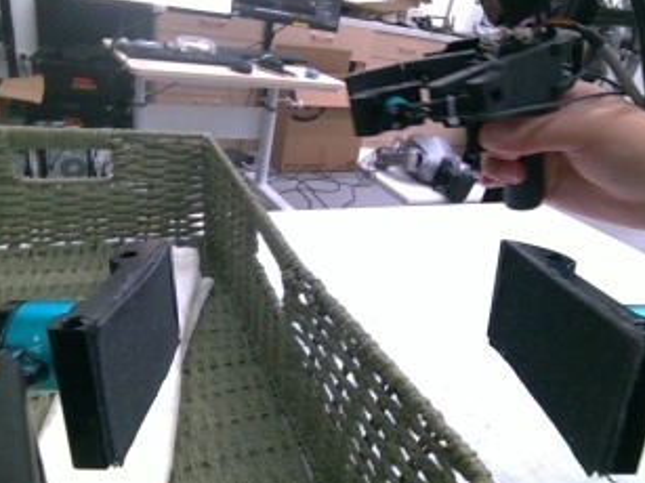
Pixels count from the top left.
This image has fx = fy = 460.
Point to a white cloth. (162,435)
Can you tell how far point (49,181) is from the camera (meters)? 0.391
